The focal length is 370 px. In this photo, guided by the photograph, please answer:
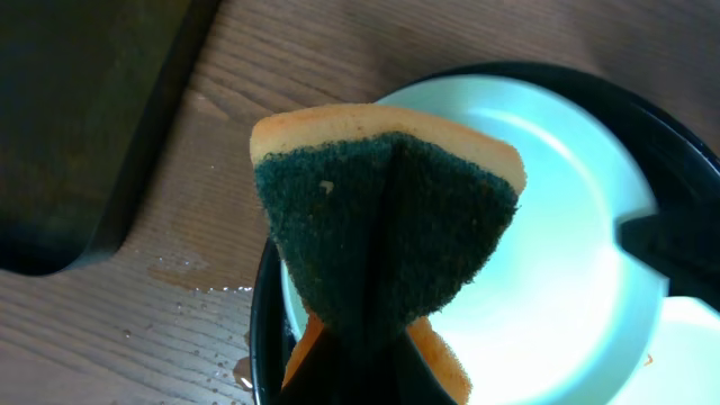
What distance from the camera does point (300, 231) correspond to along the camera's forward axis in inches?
2.65

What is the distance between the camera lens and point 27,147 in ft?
0.770

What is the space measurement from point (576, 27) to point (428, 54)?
12.8cm

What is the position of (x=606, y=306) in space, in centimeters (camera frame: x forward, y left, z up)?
(20.3, -13.7, -5.8)

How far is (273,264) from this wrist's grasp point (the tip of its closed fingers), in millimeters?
137

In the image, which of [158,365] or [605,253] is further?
[158,365]

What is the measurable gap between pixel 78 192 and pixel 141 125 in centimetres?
7.2

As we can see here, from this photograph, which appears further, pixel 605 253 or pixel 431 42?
pixel 431 42

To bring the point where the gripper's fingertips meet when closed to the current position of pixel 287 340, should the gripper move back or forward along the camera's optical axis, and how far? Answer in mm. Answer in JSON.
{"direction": "forward", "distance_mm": 132}

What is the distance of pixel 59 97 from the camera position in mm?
242

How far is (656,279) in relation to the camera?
0.191 m

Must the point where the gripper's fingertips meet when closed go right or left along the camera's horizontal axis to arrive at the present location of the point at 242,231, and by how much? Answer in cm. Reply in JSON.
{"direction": "left", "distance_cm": 7.9}

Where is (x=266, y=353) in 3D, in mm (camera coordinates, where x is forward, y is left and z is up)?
(215, 57, -89)

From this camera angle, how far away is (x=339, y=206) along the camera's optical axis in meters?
0.067

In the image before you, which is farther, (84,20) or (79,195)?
(84,20)

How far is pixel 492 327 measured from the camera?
0.692ft

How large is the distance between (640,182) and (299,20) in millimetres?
243

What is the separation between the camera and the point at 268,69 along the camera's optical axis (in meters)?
0.263

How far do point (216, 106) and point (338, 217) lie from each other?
222mm

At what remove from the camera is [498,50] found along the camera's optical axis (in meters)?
0.283

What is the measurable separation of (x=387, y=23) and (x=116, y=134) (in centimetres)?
20.8

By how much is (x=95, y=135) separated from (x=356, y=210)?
9.89 inches

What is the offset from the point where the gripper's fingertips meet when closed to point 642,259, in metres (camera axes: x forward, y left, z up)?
(0.081, -0.137, 0.006)

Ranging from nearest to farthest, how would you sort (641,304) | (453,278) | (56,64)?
1. (453,278)
2. (641,304)
3. (56,64)

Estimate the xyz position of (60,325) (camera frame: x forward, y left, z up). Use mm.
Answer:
(221, 186, -75)

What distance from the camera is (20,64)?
0.799 ft

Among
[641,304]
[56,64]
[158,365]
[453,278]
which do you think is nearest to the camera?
[453,278]
